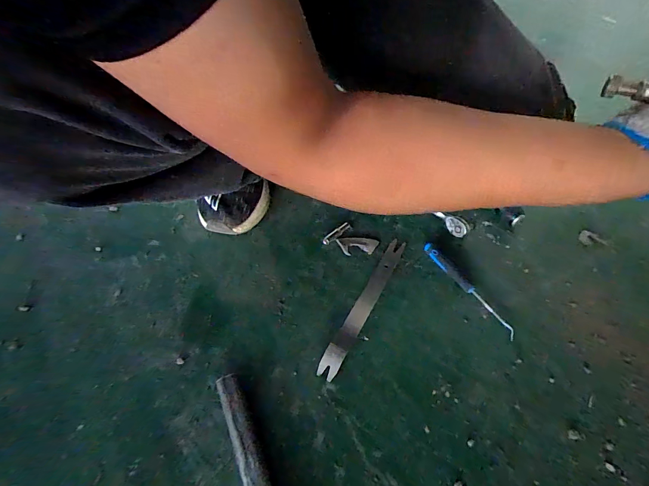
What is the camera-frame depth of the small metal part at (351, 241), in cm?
51.3
